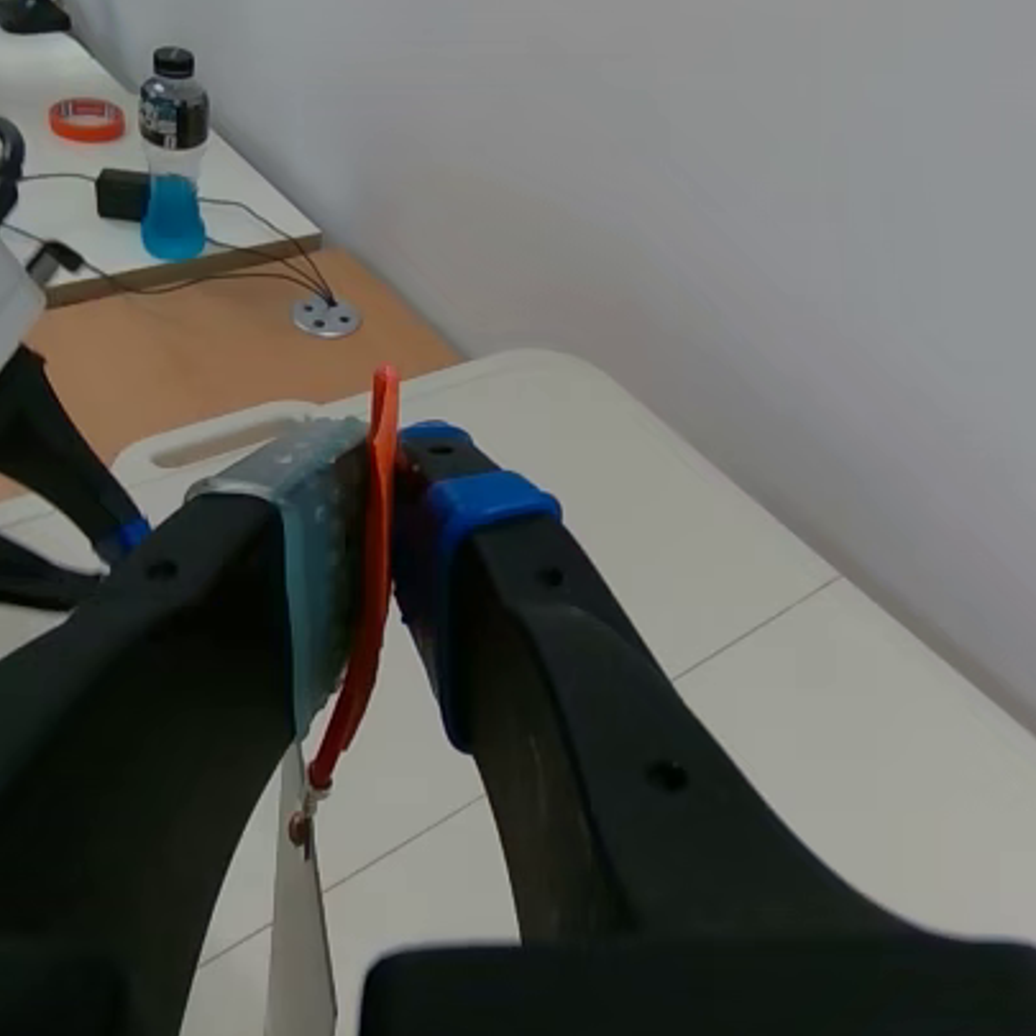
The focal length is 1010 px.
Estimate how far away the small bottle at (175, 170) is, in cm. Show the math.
Actual size ~ 22.4 cm
Edge pixels: (175, 47), (175, 259)
Size in pixels = 259 - 47 = 212 px
Distance from the camera = focal length * actual size / size in pixels = 1010 * 22.4 / 212 = 106.7 cm
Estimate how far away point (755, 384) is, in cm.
79.3
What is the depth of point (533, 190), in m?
0.919
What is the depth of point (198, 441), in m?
0.605
